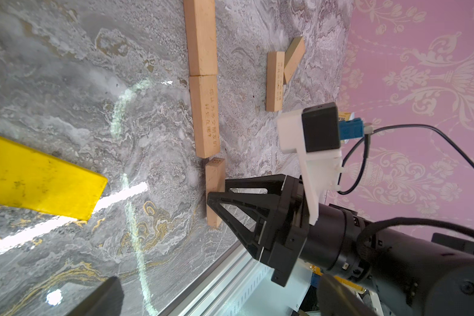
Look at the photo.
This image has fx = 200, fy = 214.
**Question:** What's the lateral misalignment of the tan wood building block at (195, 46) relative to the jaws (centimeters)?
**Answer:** 2.1 cm left

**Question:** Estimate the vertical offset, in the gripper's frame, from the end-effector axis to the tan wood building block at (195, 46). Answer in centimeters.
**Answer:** 9.8 cm up

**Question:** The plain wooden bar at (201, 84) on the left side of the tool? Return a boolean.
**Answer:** true

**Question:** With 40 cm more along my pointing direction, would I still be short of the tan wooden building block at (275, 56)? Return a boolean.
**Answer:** false

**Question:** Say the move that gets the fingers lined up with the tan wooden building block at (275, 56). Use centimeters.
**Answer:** 7.5 cm right, 9.2 cm up

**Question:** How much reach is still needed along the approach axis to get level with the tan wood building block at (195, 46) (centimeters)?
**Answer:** 14.0 cm

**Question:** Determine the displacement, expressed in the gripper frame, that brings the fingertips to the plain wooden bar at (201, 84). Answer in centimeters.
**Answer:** 1.7 cm left, 6.9 cm up, 13.8 cm forward

